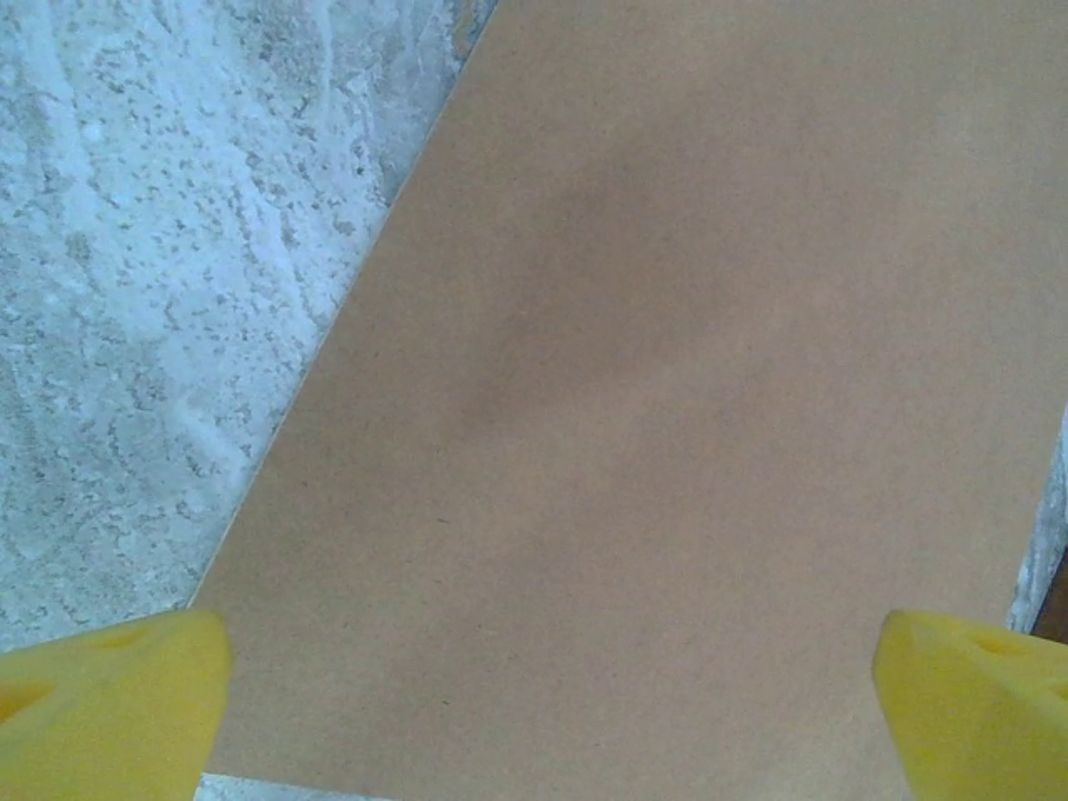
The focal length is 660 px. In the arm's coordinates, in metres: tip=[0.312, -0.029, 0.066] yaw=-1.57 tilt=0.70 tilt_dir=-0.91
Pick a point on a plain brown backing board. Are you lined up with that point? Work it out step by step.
Plain brown backing board: at (688, 384)
Where the gripper would land if lowered vertically: (413, 561)
Gap right in the image: about 0.076 m
Gap up in the image: about 0.037 m
Image right, in the arm's axes = (cos(yaw), sin(yaw)) = (cos(-1.57), sin(-1.57)) = (0.001, -1.000)
Image up, in the arm's axes = (-sin(yaw), cos(yaw)) = (1.000, 0.001)
Move = gap right * image right + gap up * image up = 0.076 * (0.001, -1.000) + 0.037 * (1.000, 0.001) = (0.037, -0.076) m
Goal = tip + move = (0.312, -0.029) + (0.037, -0.076) = (0.349, -0.105) m
Distance to move = sqrt(0.037^2 + (-0.076)^2) = 0.085 m
Lined up (within 0.02 m)? 0.085 >= 0.02, so no
